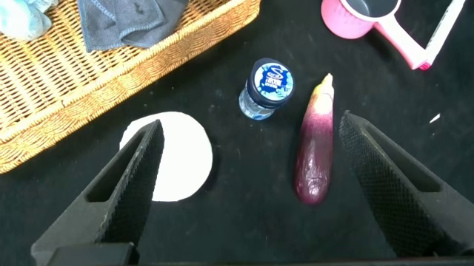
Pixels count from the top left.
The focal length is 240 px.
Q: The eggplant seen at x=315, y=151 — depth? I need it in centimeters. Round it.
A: 27
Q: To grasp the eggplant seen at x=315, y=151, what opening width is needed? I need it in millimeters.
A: 36
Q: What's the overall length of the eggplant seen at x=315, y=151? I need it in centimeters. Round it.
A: 16
